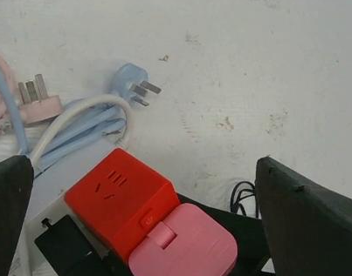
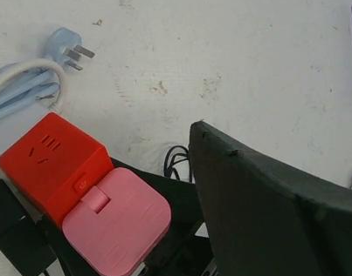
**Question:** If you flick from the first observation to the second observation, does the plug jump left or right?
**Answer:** left

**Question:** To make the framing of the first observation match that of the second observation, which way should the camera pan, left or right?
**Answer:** right

